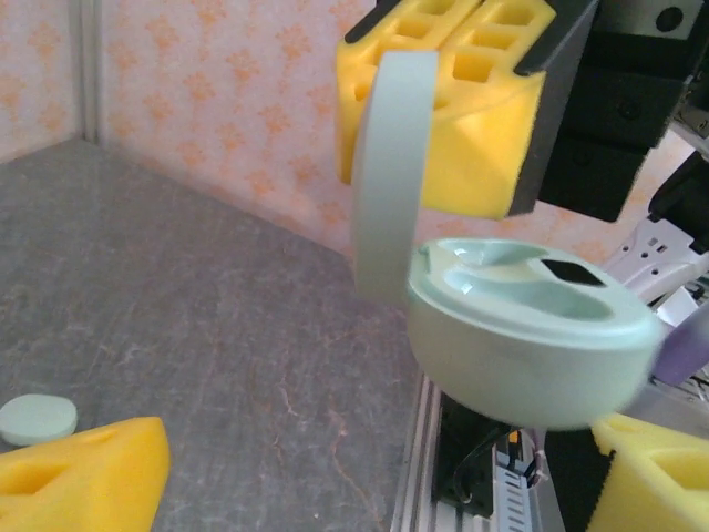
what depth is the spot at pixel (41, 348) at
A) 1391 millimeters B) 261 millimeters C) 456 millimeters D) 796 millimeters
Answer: C) 456 millimeters
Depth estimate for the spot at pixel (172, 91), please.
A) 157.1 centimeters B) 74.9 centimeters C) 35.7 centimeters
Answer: B) 74.9 centimeters
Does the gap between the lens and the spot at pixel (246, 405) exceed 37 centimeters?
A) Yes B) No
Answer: A) Yes
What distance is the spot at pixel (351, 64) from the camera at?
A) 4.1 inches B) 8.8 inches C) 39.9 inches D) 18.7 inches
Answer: A) 4.1 inches
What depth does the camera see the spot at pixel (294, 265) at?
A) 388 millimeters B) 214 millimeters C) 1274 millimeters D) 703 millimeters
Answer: D) 703 millimeters
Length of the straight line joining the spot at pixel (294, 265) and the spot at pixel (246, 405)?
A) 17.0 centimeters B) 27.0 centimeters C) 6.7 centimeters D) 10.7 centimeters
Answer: B) 27.0 centimeters
